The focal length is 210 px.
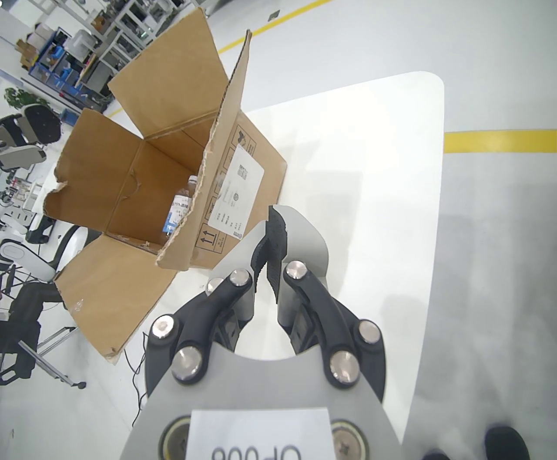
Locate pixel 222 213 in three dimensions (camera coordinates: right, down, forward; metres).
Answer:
(-0.069, -0.010, 0.292)

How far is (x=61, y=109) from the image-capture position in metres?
3.64

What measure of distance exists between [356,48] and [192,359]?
1.77 meters

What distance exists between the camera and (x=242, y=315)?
0.09 metres

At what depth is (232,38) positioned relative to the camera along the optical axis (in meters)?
2.25

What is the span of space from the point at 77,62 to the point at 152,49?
5050 mm

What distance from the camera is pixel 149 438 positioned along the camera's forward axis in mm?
43

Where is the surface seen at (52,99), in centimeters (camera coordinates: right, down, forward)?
(-401.5, -220.3, 347.2)

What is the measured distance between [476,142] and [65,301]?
4.282 ft

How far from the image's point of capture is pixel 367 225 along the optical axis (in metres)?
0.31

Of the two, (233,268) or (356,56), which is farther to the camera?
(356,56)

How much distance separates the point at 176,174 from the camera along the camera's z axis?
1.813ft

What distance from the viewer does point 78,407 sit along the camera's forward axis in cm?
150.7

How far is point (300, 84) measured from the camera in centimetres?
144.3

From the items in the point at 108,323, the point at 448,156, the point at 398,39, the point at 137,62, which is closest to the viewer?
the point at 108,323

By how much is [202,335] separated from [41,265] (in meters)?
2.52

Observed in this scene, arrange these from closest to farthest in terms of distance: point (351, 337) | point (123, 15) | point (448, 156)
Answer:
point (351, 337) < point (448, 156) < point (123, 15)

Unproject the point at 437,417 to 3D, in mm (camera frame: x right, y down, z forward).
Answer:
(527, 625, 580)

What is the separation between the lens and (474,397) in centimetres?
55.5

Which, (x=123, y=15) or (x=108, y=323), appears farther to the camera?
(x=123, y=15)

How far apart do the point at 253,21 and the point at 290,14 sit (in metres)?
0.54

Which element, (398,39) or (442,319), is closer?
(442,319)

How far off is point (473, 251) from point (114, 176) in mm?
1093
